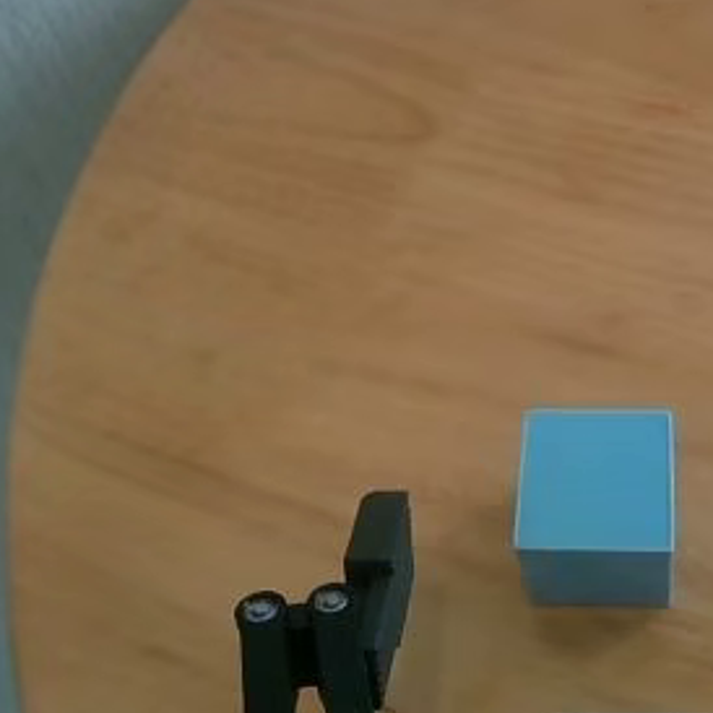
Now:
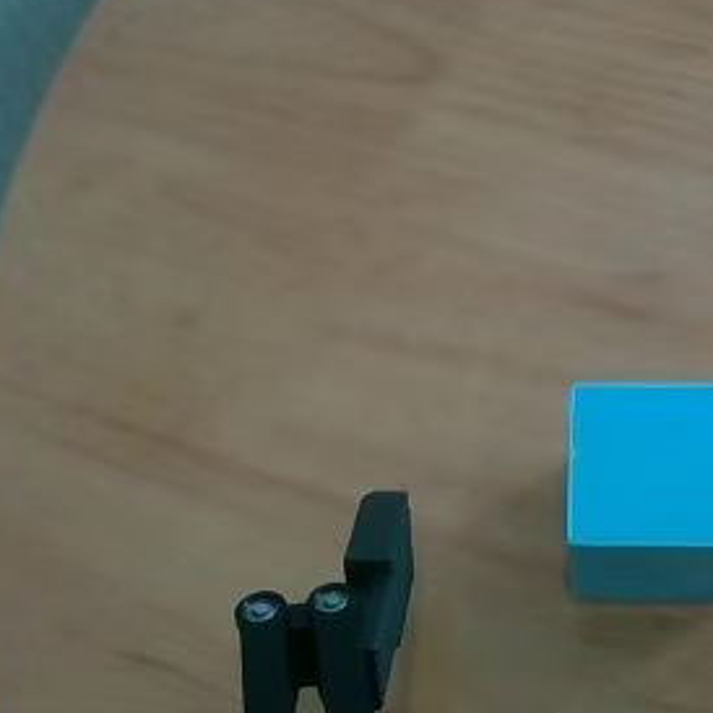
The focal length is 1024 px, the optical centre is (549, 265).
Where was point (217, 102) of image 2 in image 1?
[238, 162]
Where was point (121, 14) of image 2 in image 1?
[157, 82]
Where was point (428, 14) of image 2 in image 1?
[428, 80]
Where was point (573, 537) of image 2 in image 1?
[519, 542]
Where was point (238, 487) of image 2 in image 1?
[244, 503]
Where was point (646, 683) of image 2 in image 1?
[593, 677]
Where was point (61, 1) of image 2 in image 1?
[108, 68]
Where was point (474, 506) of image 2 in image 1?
[449, 520]
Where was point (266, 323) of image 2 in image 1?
[274, 359]
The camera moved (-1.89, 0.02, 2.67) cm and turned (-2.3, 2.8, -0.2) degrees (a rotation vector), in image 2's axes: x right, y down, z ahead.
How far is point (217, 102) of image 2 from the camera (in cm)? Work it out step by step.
Same point in image 1: (238, 162)
Lens distortion: small
Corrected for the turn = (238, 162) rotated by (2.3, -2.8, 0.2) degrees = (181, 117)
Parallax in x = 181 - 217 = -36 px
Pixels from centre = 181 - 549 = -368 px
Depth = (focal length * move right - pixels from centre * move ahead) / parallax = (1024 * (-1.89) - (-368) * 2.67) / (-36) = (-1935.36 - (-982.56)) / (-36) = -952.8 / (-36) = 26.5 cm
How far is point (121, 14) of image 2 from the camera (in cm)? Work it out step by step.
Same point in image 1: (157, 82)
Lens distortion: small
Corrected for the turn = (157, 82) rotated by (2.3, -2.8, 0.2) degrees = (96, 34)
Parallax in x = 96 - 121 = -25 px
Pixels from centre = 96 - 549 = -453 px
Depth = (focal length * move right - pixels from centre * move ahead) / parallax = (1024 * (-1.89) - (-453) * 2.67) / (-25) = (-1935.36 - (-1209.51)) / (-25) = -725.85 / (-25) = 29.0 cm
